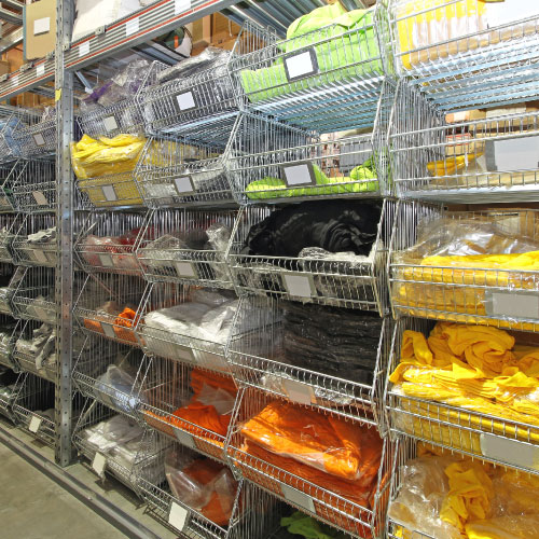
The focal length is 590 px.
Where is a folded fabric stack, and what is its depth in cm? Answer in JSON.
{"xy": [316, 455], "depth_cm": 171.0}
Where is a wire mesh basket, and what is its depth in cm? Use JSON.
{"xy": [309, 267], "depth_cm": 167.4}
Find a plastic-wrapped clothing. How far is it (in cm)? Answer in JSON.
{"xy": [315, 229], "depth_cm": 176.2}
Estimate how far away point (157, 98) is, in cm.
211.9
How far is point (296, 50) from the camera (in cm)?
167.9
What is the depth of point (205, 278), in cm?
205.2
